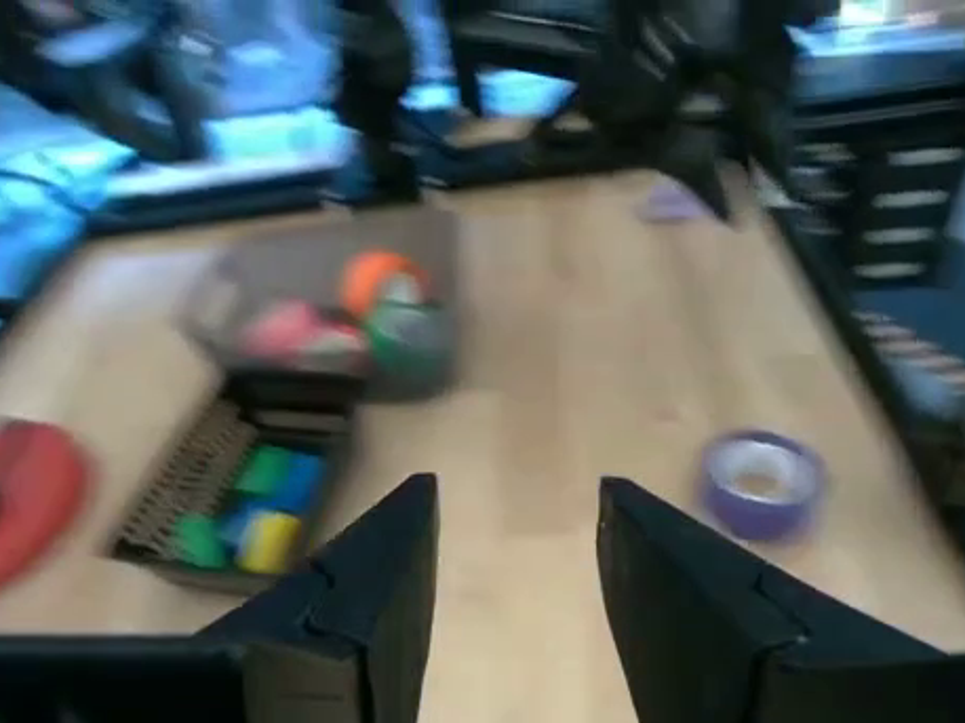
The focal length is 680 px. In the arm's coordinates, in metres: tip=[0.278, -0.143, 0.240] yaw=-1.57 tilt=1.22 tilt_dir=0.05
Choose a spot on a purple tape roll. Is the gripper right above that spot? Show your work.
Purple tape roll: pixel (761, 483)
Spot straight below the gripper: below the image
Gap right in the image ≈ 0.141 m
Gap up in the image ≈ 0.192 m
Image right, in the arm's axes = (cos(yaw), sin(yaw)) = (cos(-1.57), sin(-1.57)) = (0.001, -1.000)
Image up, in the arm's axes = (-sin(yaw), cos(yaw)) = (1.000, 0.001)
Move = gap right × image right + gap up × image up = 0.141 × (0.001, -1.000) + 0.192 × (1.000, 0.001) = (0.192, -0.141) m
New position = tip + move = (0.278, -0.143) + (0.192, -0.141) = (0.470, -0.284) m
Length of the move = √(0.192² + (-0.141)²) = 0.238 m
Lined up (within 0.02 m)? 0.238 ≥ 0.02, so no
